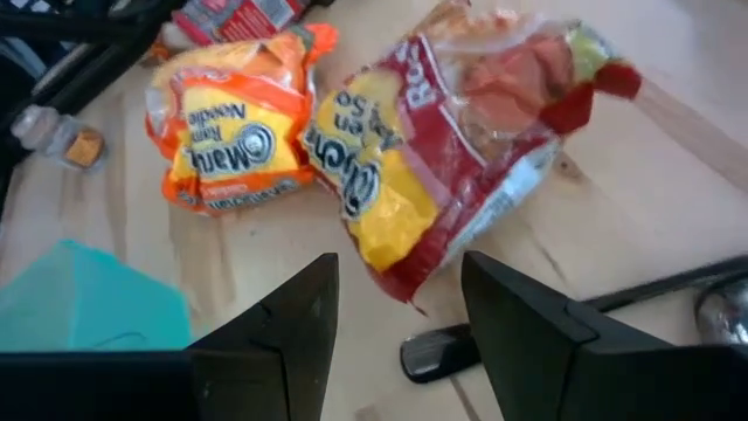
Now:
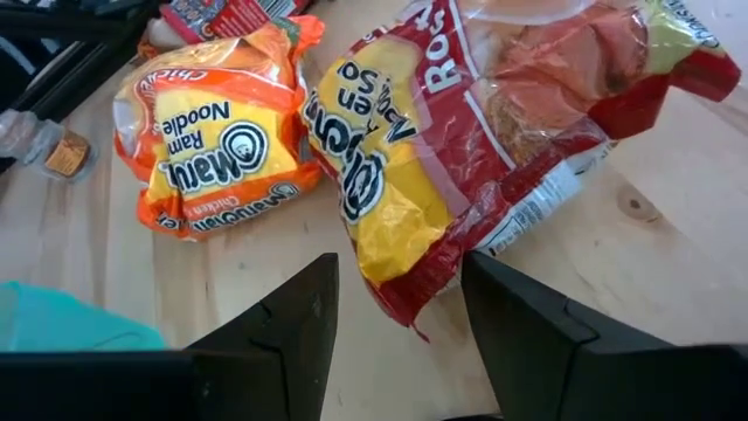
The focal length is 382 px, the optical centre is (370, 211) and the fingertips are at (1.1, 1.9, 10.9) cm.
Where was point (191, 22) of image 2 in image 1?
[202, 26]
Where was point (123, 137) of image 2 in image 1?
[153, 119]
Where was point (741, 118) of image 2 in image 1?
[657, 110]
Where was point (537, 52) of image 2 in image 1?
[493, 72]
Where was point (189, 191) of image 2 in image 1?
[206, 175]
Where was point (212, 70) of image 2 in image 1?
[233, 73]
